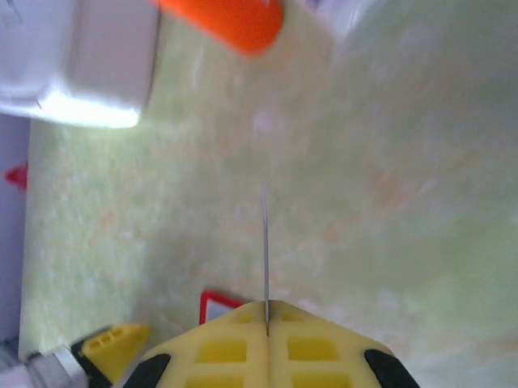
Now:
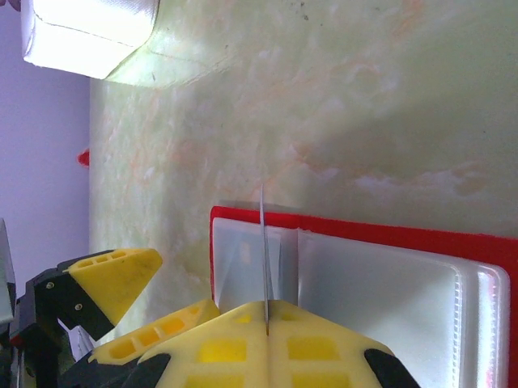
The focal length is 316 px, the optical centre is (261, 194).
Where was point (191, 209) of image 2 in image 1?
[175, 278]
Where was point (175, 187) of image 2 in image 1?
[158, 256]
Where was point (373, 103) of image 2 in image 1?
[310, 266]
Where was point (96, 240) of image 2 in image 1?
[38, 267]
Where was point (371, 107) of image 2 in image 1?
[309, 267]
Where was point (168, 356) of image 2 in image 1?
on the gripper
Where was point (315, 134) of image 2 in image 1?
[278, 267]
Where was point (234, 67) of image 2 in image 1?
[222, 199]
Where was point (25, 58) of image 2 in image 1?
out of view
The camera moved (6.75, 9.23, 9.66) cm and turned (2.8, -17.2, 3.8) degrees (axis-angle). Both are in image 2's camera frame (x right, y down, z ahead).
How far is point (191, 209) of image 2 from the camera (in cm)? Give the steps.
In image 1: (175, 278)
Lens distortion: small
With the camera's turn undone = (175, 278) rotated by (-2.8, 17.2, -3.8) degrees = (277, 294)
Disparity in x = 277 - 191 = 86 px
Pixels from centre = 277 - 261 = 16 px
Depth = (focal length * move right - pixels from centre * move ahead) / disparity = (316 * 6.75 - 16 * 9.66) / 86 = (2133 - 154.56) / 86 = 1978.44 / 86 = 23.0 cm
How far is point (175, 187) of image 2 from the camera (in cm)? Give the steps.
In image 1: (158, 256)
Lens distortion: small
With the camera's turn undone = (158, 256) rotated by (-2.8, 17.2, -3.8) degrees = (260, 272)
Disparity in x = 260 - 175 = 85 px
Pixels from centre = 260 - 261 = -1 px
Depth = (focal length * move right - pixels from centre * move ahead) / disparity = (316 * 6.75 - (-1) * 9.66) / 85 = (2133 - (-9.66)) / 85 = 2142.66 / 85 = 25.2 cm
